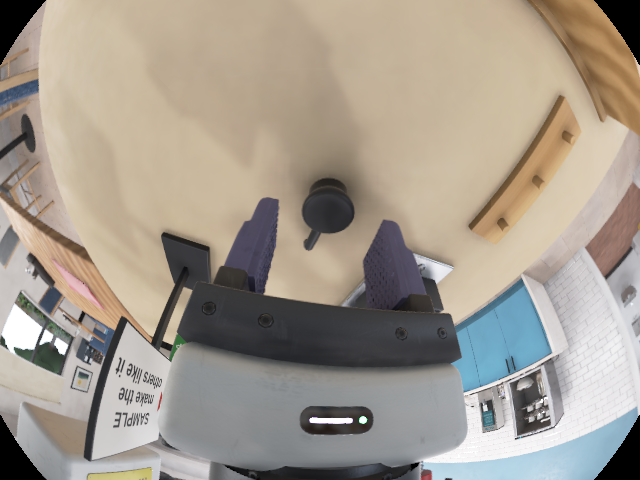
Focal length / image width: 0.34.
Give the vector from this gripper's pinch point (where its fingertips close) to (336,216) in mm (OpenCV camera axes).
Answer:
(7, -12, 14)

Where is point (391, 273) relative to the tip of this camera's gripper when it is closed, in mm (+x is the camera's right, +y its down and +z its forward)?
(30, 20, -34)

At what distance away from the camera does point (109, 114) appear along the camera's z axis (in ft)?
0.337

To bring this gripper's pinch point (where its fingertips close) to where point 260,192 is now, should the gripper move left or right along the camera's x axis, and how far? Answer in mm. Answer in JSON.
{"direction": "left", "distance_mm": 50}

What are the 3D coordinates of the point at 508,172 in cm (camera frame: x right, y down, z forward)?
(16.1, -5.8, 13.2)

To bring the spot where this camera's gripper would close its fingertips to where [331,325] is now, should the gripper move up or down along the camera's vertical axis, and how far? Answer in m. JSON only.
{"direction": "down", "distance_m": 0.030}

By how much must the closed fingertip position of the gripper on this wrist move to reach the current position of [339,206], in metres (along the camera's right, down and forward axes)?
(0.009, -0.017, 0.008)

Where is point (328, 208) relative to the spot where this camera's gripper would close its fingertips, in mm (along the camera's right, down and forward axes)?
(2, -16, 9)

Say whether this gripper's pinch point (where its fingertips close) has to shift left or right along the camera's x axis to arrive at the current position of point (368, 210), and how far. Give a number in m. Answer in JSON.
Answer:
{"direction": "right", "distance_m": 0.035}

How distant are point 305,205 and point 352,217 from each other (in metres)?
0.032

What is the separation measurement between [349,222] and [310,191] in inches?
1.39

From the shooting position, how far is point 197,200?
0.556 ft

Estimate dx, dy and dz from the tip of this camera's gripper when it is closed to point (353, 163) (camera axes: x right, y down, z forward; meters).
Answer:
(0.020, -0.049, 0.013)

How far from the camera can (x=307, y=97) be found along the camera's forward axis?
0.373ft

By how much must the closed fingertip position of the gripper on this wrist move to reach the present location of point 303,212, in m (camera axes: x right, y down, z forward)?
(-0.014, -0.014, 0.013)

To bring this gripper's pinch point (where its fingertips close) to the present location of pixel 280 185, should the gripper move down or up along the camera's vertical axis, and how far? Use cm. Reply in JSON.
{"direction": "up", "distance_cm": 3.7}

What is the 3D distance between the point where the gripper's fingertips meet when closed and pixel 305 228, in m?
0.059

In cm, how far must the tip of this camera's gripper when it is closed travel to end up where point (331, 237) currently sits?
6.3

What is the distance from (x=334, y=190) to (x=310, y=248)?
0.188ft

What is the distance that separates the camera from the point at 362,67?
9.8cm
